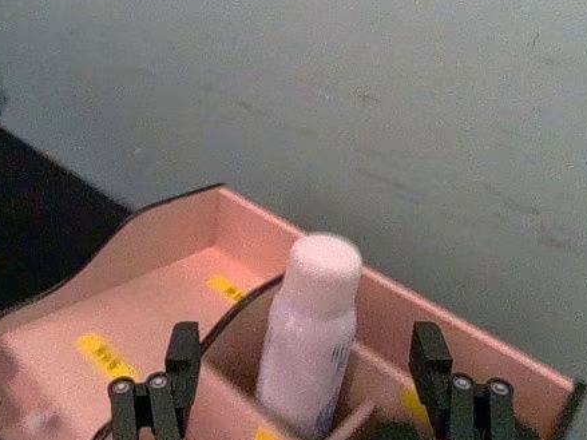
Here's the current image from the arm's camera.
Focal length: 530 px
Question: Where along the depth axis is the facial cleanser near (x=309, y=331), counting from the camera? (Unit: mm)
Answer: In this image, the depth of the facial cleanser near (x=309, y=331) is roughly 245 millimeters.

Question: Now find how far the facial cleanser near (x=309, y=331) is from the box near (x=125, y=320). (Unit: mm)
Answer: The direct distance between the box near (x=125, y=320) and the facial cleanser near (x=309, y=331) works out to 150 millimeters.

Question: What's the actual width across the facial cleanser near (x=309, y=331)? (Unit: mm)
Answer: The estimated width of the facial cleanser near (x=309, y=331) is 43 millimeters.

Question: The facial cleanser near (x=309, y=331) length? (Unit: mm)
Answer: The maximum extent of the facial cleanser near (x=309, y=331) is roughly 101 millimeters.

